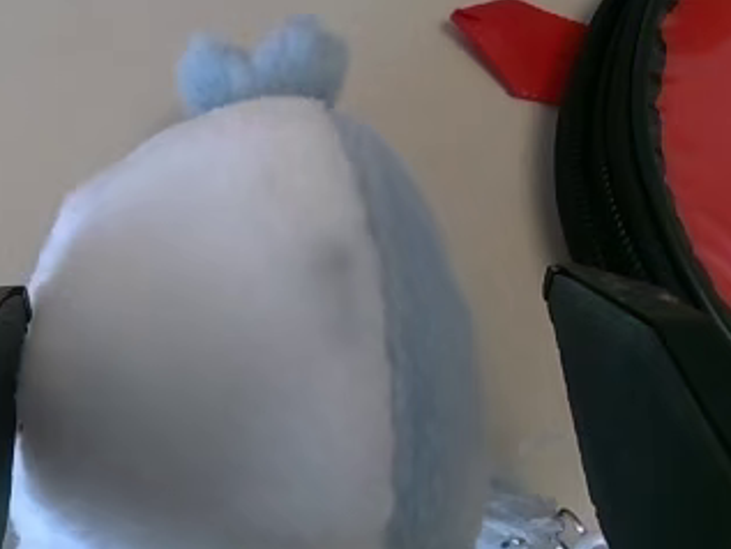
Q: Which is more close to camera, the spot at pixel column 561, row 162 or the spot at pixel column 217, row 335? Format: JSON
A: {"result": "spot at pixel column 217, row 335"}
Q: Determine the distance from the grey-white plush charm @ column 238, row 374 to the spot at pixel column 605, row 437. Use metres. Format: JSON
A: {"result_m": 0.044}
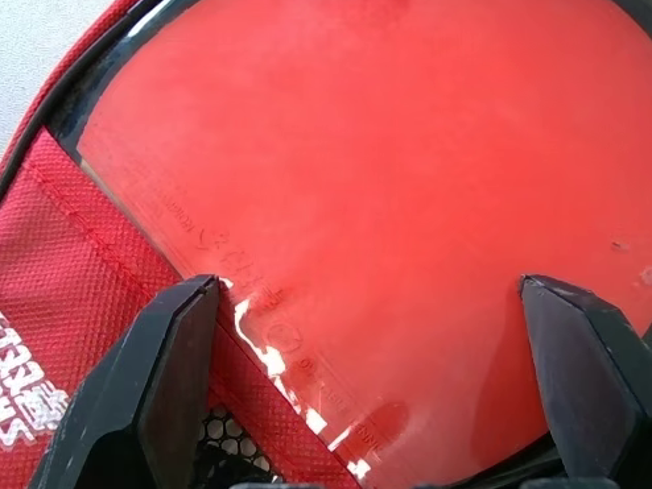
Q: Which is more close to camera, the spot at pixel column 573, row 398 or the spot at pixel column 137, row 106? Format: JSON
A: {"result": "spot at pixel column 573, row 398"}
Q: Determine the distance from the spot at pixel column 591, row 419 to the paddle @ column 416, row 173. Use metres. Format: JSON
A: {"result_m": 0.071}
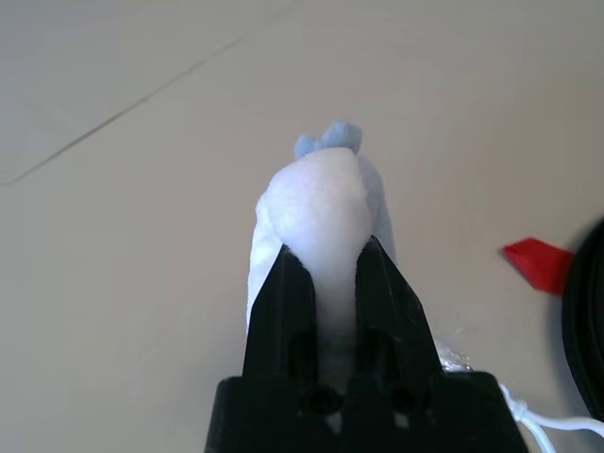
Q: Which is more close to camera, the spot at pixel column 238, row 387 or the white plush charm @ column 317, row 203? Format: JSON
A: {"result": "spot at pixel column 238, row 387"}
Q: Determine the distance from the spot at pixel column 354, row 282 to the white plush charm @ column 317, row 203. Use metres. Format: JSON
A: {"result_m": 0.025}
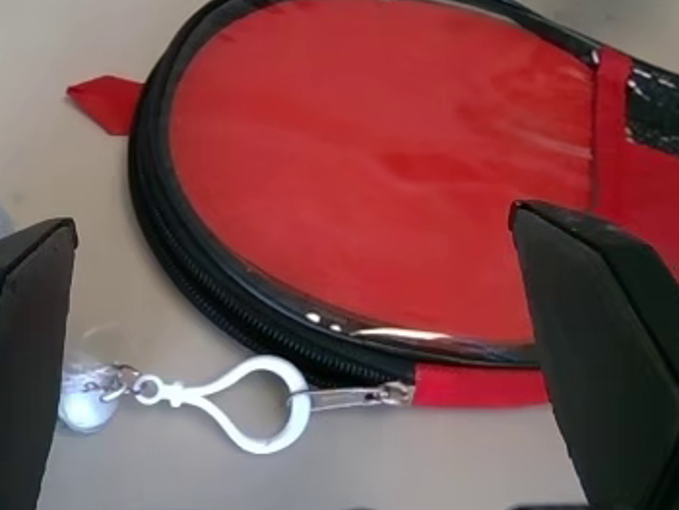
Q: Which is more close to camera, the spot at pixel column 222, row 272 or the spot at pixel column 666, row 458? Format: JSON
A: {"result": "spot at pixel column 666, row 458"}
Q: Determine the distance from the white clip @ column 251, row 402 to the spot at pixel column 625, row 140. Use metres. Format: JSON
A: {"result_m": 0.174}
